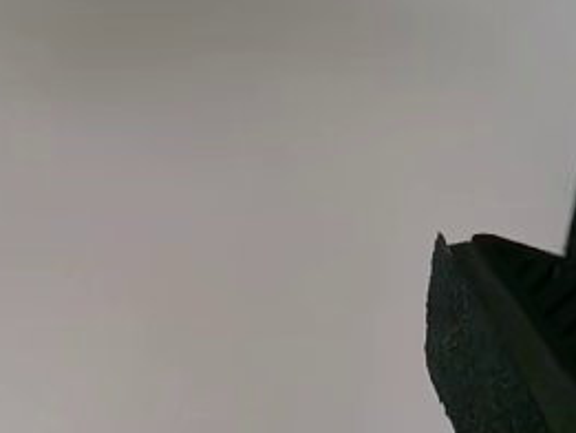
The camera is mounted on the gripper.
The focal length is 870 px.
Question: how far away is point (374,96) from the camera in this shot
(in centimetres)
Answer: 39.9 centimetres.

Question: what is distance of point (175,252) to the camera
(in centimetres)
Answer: 36.8 centimetres.

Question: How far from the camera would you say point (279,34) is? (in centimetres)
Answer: 39.8 centimetres.

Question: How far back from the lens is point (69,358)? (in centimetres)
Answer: 35.1 centimetres.

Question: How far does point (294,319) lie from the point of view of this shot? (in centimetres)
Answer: 37.1 centimetres.

